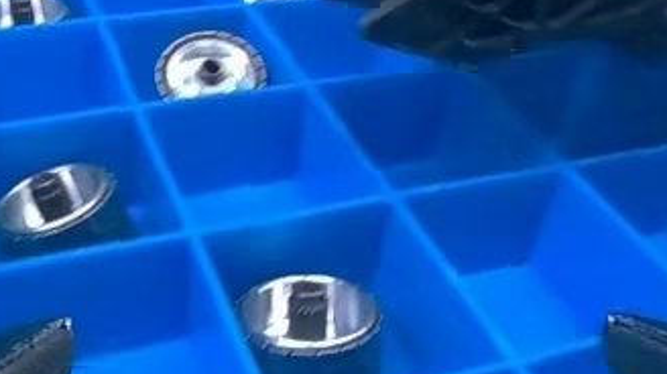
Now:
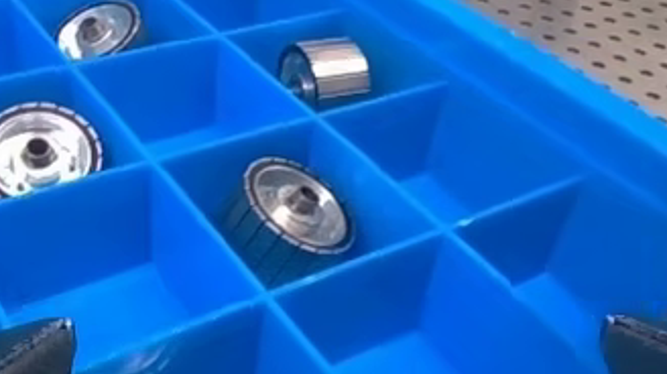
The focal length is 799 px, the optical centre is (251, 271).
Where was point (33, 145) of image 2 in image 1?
[207, 65]
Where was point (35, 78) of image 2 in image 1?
[214, 12]
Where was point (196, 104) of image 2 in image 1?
[352, 51]
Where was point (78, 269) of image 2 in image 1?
[233, 171]
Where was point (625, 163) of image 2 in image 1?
out of view
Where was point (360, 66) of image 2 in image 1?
hidden
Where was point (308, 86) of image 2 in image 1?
hidden
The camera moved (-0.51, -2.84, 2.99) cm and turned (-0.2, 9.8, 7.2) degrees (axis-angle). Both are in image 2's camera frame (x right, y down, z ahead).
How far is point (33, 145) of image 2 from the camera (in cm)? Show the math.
In image 1: (207, 65)
Lens distortion: small
Without the rotation = (207, 65) rotated by (0.2, -9.8, -7.2) degrees = (41, 72)
Parallax in y = 72 − 145 = -73 px
Pixels from centre = 72 − 271 = -199 px
Depth = (focal length × move down − pixels from centre × move ahead) / parallax = (799 × (-2.84) − (-199) × 2.99) / (-73) = (-2269.16 − (-595.01)) / (-73) = -1674.15 / (-73) = 22.9 cm
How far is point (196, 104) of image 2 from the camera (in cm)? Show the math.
In image 1: (352, 51)
Lens distortion: small
Without the rotation = (352, 51) rotated by (0.2, -9.8, -7.2) degrees = (187, 47)
Parallax in y = 47 − 104 = -57 px
Pixels from centre = 47 − 271 = -224 px
Depth = (focal length × move down − pixels from centre × move ahead) / parallax = (799 × (-2.84) − (-224) × 2.99) / (-57) = (-2269.16 − (-669.76)) / (-57) = -1599.4 / (-57) = 28.1 cm
